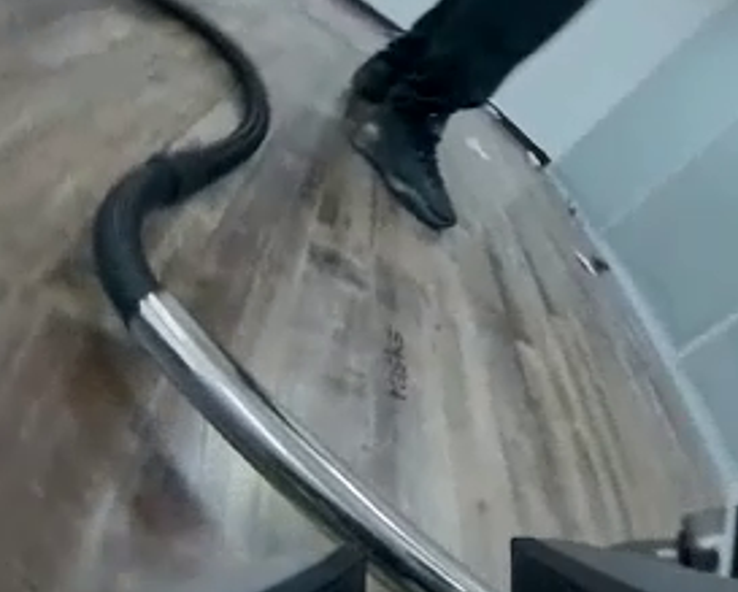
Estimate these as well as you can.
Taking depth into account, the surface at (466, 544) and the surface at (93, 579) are 29.8 cm apart.
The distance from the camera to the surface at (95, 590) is 16.6 cm.
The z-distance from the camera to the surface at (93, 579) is 16.9 cm.
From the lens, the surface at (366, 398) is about 38.4 cm away.
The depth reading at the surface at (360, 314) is 46.7 cm.
